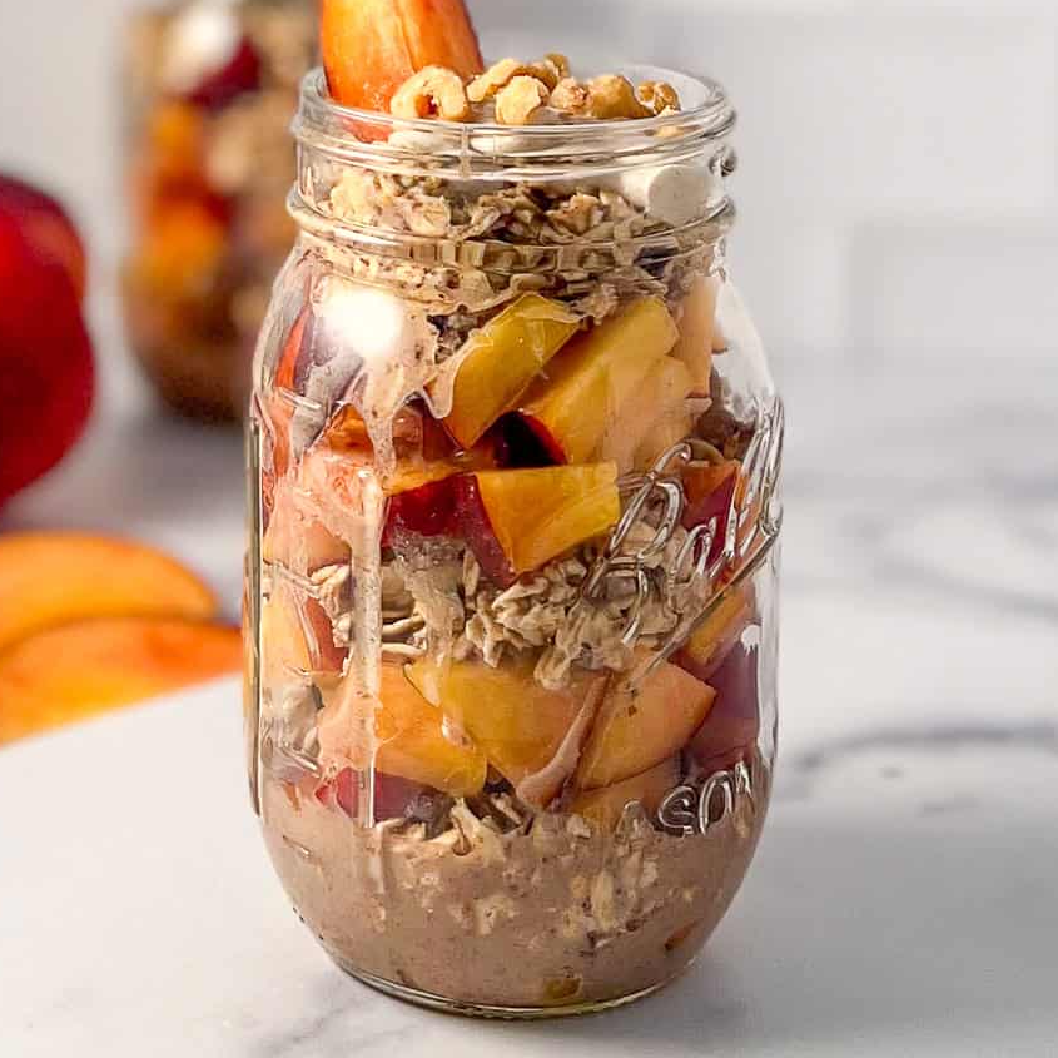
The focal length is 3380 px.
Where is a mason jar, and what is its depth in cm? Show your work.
Pixel: (508, 550)
Edges: (508, 1008), (516, 129)
Span in the image = √((516 − 508)² + (1008 − 129)²) = 879 px
Physical span ≈ 12.8 cm
Distance = focal length × physical span / span in the image = 3380 × 12.8 / 879 = 49.2 cm
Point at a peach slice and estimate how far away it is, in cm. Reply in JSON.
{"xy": [28, 594], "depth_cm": 64.0}
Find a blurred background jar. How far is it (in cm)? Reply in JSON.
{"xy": [217, 102], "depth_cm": 72.3}
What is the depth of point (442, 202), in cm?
48.8
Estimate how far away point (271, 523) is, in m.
0.514
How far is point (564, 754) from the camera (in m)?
0.491
